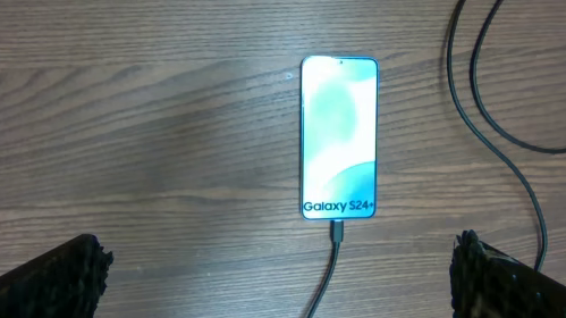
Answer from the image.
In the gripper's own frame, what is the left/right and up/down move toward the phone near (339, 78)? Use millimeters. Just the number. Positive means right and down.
[54, 44]
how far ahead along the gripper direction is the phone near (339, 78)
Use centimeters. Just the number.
26.8
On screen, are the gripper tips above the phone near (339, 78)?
no
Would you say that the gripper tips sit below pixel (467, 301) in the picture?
no
